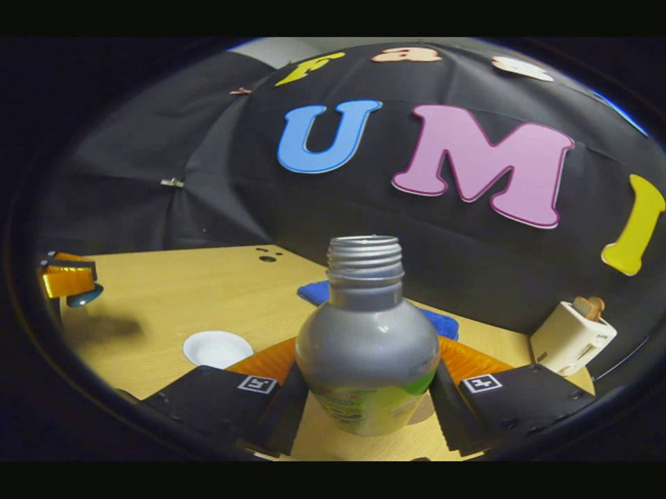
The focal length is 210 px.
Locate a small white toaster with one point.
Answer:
(571, 339)

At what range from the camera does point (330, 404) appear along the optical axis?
8.0 cm

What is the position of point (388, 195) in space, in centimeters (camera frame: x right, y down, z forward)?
(11.8, -13.9, 44.2)

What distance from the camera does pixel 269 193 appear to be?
2.055ft

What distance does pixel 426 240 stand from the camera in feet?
1.392

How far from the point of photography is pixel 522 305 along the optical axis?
0.318 metres

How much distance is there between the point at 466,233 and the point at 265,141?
2.104 ft

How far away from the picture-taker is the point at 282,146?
1.766 feet

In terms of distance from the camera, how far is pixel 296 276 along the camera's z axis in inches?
20.09

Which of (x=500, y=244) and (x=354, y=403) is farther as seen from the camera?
(x=500, y=244)

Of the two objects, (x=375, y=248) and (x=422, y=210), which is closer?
(x=375, y=248)

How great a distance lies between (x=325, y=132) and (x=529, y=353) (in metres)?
0.835

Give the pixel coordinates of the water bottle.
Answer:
[366, 346]

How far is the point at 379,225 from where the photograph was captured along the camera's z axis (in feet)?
1.557

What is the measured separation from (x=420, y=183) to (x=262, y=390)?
45.4 centimetres

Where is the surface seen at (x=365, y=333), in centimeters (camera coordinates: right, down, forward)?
(1.2, 3.8, 7.7)

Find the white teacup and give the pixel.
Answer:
(218, 348)

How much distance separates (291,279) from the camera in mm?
487

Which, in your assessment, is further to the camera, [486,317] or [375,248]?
[486,317]
